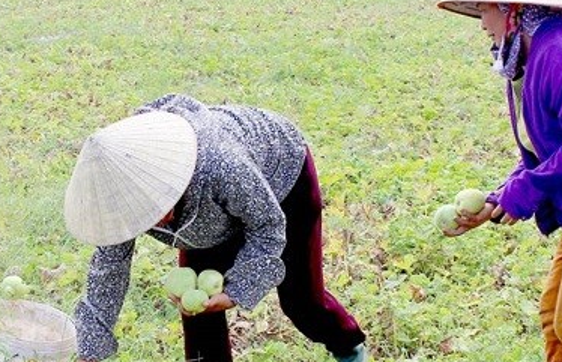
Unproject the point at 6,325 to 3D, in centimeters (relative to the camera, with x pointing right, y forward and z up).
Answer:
(-89, 350, -47)

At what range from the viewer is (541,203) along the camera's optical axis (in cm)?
311

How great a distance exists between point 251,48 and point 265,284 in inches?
352

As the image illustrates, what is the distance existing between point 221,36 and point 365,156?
243 inches

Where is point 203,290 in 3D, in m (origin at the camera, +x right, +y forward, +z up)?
(-0.21, 2.88, -0.30)

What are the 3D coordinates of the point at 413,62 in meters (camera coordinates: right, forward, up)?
(1.37, 10.86, 1.22)

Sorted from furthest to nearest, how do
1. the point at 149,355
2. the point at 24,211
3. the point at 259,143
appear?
the point at 24,211, the point at 149,355, the point at 259,143

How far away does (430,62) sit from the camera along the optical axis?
11.0 metres

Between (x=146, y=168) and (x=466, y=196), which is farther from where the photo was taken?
(x=466, y=196)

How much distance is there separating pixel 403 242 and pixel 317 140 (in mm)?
2341

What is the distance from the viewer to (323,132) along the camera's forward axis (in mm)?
7437

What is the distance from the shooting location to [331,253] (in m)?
4.93

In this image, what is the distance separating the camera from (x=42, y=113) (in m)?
8.17

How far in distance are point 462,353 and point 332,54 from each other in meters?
7.55

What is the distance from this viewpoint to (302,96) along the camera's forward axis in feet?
28.9

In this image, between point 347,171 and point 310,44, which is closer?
point 347,171

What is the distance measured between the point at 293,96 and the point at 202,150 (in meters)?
6.11

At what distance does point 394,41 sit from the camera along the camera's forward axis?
1247cm

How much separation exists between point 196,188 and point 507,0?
1007 mm

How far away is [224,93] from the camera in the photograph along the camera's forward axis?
356 inches

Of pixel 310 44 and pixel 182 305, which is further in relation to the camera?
pixel 310 44

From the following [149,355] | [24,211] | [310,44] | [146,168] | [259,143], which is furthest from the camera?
[310,44]

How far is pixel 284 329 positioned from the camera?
4219mm
